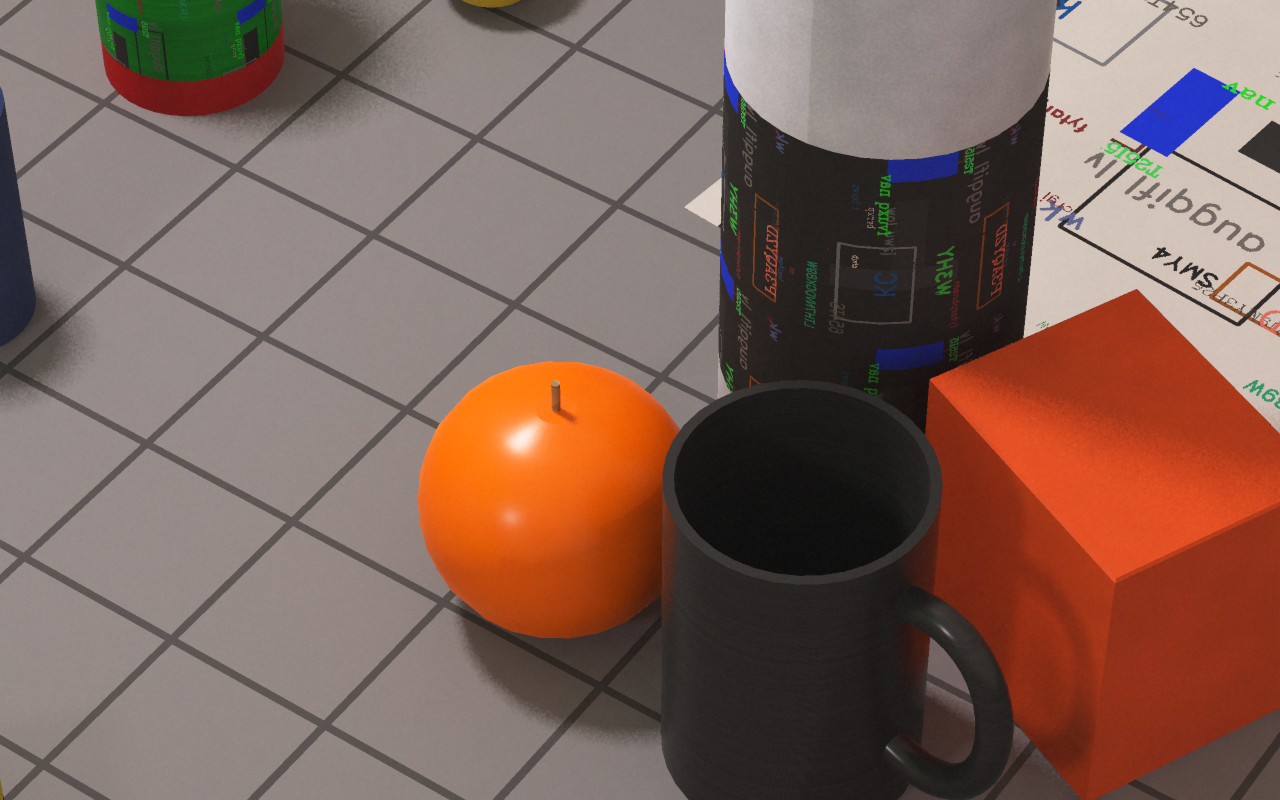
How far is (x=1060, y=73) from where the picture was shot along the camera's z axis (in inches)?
49.32

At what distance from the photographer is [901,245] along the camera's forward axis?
1.015 meters

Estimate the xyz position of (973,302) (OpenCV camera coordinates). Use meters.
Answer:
(0.091, -0.027, 1.041)

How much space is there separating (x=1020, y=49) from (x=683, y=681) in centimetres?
18.9

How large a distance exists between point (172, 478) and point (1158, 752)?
30.2cm

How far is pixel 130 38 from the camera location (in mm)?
1221

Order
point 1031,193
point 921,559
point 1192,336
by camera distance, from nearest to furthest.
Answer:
point 921,559, point 1031,193, point 1192,336

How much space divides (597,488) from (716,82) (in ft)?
0.837

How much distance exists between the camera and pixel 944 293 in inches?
40.62

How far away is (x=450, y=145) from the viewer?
122.9 centimetres

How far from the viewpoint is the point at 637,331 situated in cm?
116.9

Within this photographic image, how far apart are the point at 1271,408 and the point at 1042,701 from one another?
156mm

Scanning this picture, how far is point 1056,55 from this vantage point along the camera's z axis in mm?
1259

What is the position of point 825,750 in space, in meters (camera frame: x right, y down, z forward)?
(0.049, 0.093, 1.005)

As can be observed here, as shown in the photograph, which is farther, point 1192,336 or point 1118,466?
point 1192,336

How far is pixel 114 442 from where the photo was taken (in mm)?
1136

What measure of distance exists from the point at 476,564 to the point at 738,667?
0.094m

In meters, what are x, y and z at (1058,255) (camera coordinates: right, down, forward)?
(0.131, -0.045, 1.192)

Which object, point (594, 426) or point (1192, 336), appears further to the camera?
point (1192, 336)

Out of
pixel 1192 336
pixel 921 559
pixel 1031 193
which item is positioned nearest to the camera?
pixel 921 559

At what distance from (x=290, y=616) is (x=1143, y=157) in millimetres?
327

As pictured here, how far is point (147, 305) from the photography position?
3.861 feet
